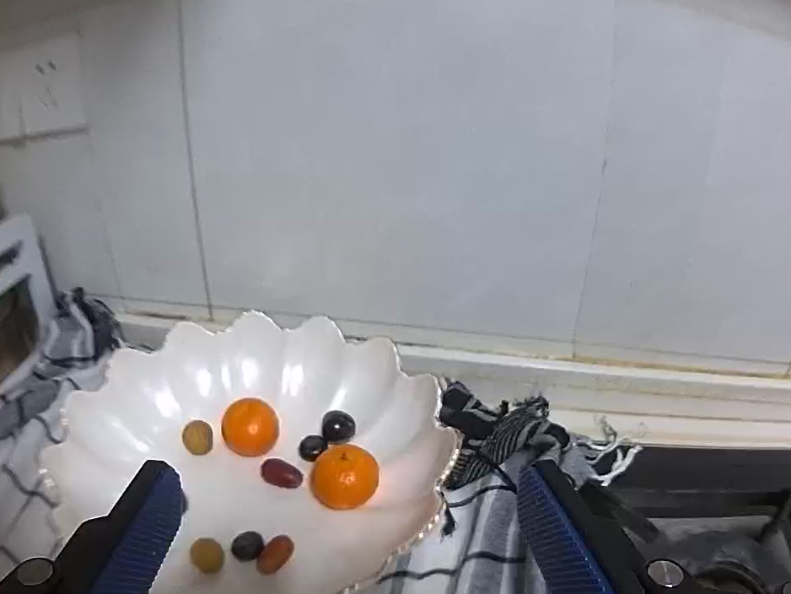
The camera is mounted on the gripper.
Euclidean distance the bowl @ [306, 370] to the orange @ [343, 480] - 13cm
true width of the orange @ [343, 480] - 5cm
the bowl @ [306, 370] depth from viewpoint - 44cm
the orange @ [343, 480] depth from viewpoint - 34cm
